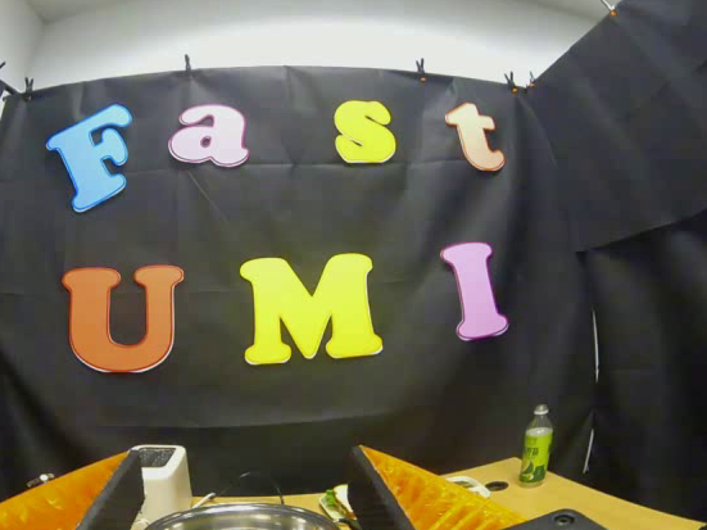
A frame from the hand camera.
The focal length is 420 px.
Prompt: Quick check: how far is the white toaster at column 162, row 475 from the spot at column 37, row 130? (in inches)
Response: 49 in

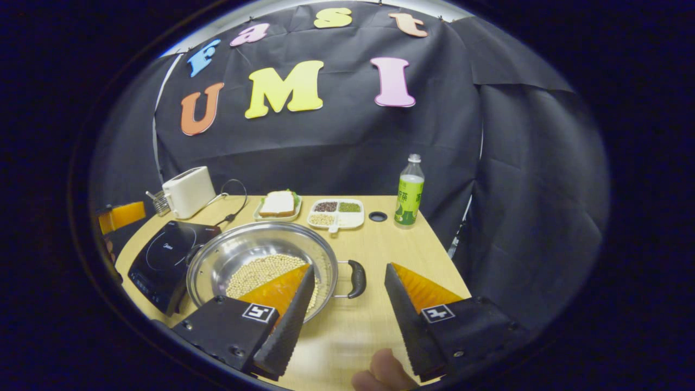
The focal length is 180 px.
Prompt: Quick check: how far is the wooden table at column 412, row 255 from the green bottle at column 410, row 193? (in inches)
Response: 7 in

